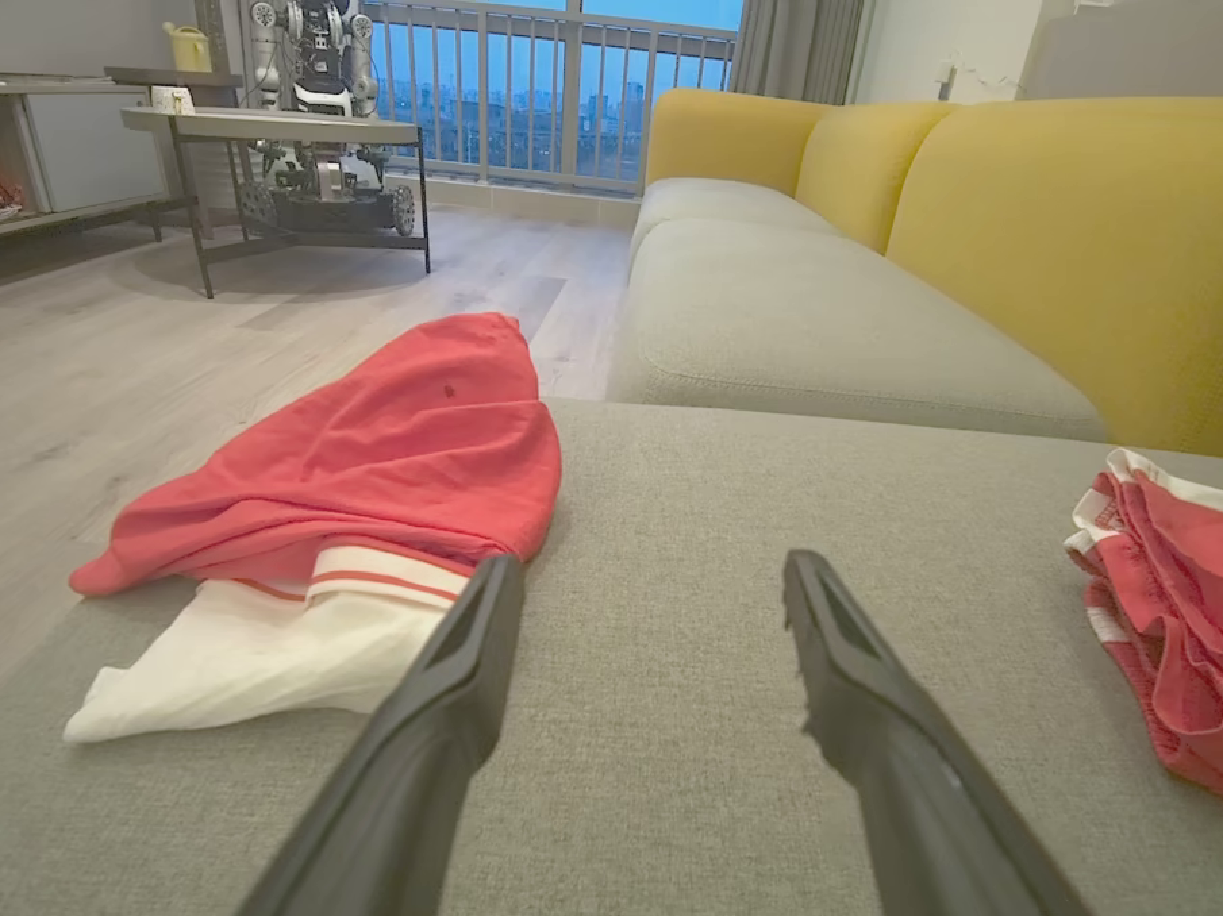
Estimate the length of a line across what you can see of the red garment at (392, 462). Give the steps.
True size ~ 20.8 cm
Endpoints: (111, 536), (551, 421)
Size in pixels = sqrt((551 - 111)**2 + (536 - 421)**2) = 455 px
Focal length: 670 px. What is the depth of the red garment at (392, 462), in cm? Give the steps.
Distance from the camera = focal length * true size / size in pixels = 670 * 20.8 / 455 = 30.6 cm
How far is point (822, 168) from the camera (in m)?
2.146
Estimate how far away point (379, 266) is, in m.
2.246
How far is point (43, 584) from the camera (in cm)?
85.4
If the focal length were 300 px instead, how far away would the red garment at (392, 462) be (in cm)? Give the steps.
Distance from the camera = focal length * true size / size in pixels = 300 * 20.8 / 455 = 13.7 cm
